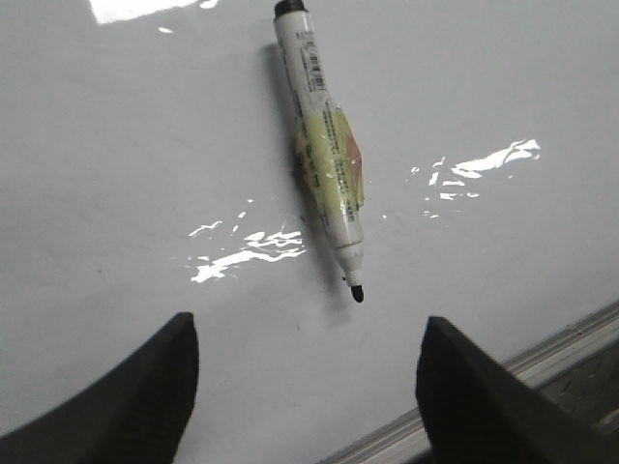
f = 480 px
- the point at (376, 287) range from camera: 22.3 centimetres
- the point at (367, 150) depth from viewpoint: 22.7 centimetres
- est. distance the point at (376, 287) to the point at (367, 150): 6.5 centimetres
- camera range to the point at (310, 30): 19.7 centimetres
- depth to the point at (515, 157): 24.3 centimetres
